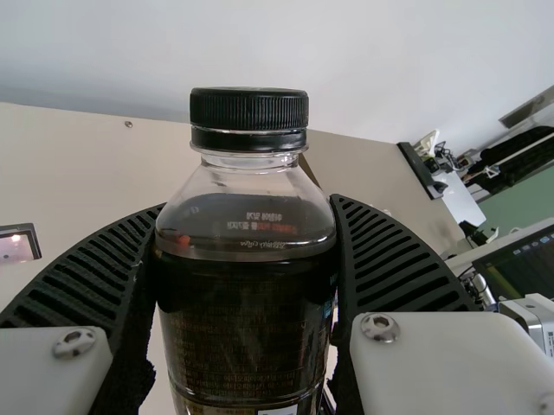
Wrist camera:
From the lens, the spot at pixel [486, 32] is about 37.9 inches away.
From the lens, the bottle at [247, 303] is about 3.6 inches away.
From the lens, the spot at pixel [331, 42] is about 29.3 inches away.
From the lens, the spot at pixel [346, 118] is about 44.4 inches away.
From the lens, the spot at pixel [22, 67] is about 20.1 inches away.
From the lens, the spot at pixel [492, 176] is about 106.8 inches away.
